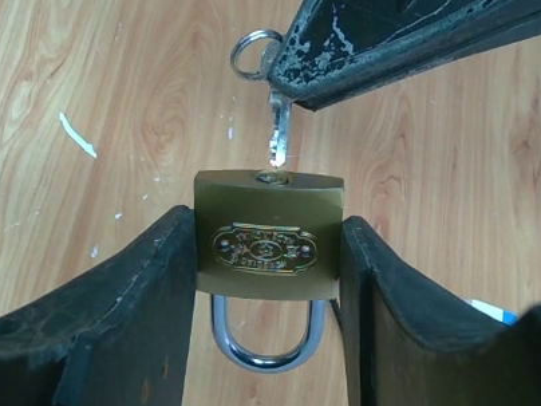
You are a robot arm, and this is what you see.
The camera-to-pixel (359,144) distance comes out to 0.474 m.
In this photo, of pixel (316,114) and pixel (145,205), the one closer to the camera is pixel (145,205).
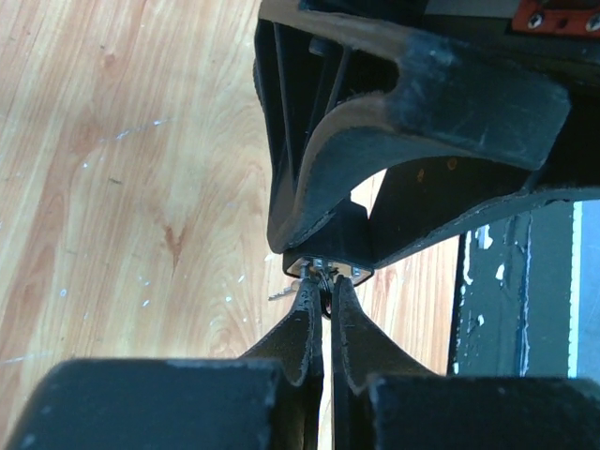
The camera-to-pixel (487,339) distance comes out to 0.305 m.
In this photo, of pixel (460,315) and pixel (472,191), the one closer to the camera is pixel (472,191).
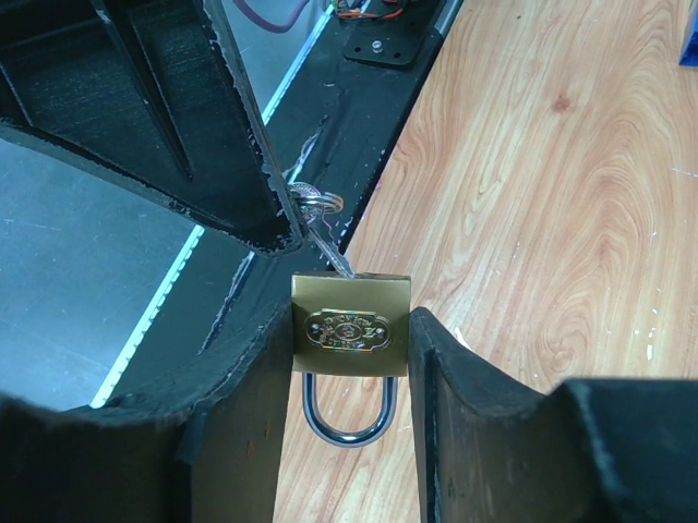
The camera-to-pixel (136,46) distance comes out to 0.118 m.
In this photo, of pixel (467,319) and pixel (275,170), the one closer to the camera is pixel (275,170).
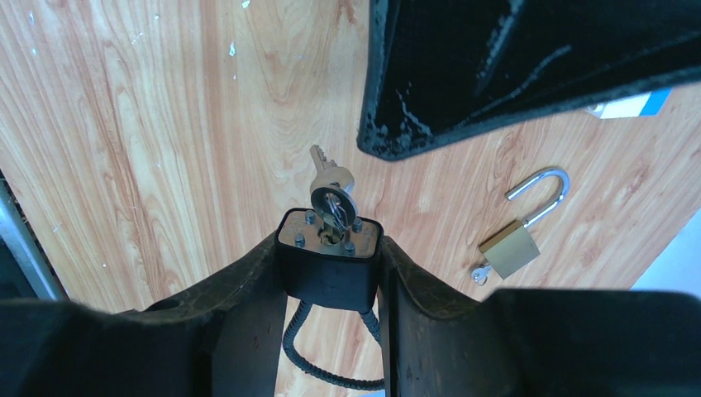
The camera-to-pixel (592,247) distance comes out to 0.445 m.
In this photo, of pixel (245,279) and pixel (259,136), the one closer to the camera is pixel (245,279).
